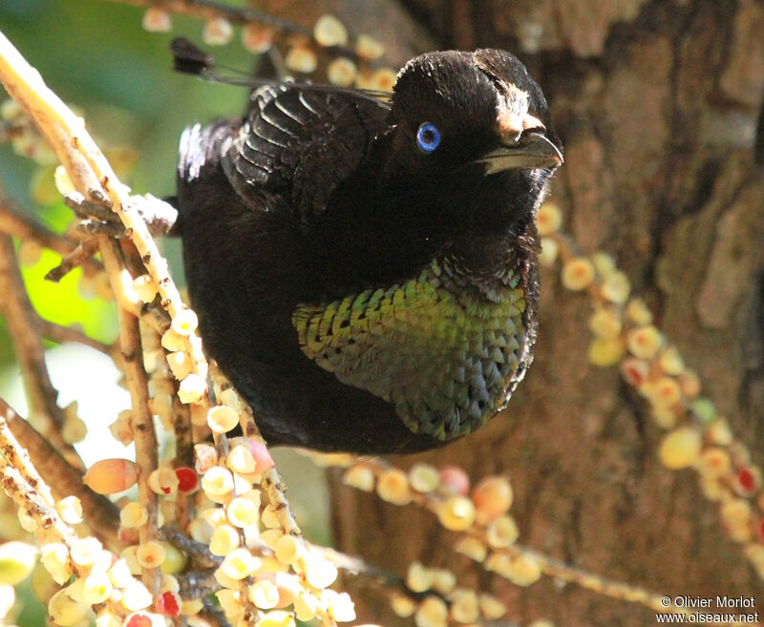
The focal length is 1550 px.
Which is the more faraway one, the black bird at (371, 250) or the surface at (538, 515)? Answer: The surface at (538, 515)
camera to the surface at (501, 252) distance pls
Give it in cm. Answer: 39.7 centimeters
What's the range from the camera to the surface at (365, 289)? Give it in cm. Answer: 39.6 centimeters
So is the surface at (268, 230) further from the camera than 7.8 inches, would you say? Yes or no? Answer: Yes
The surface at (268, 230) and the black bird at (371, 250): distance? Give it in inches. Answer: 1.4 inches
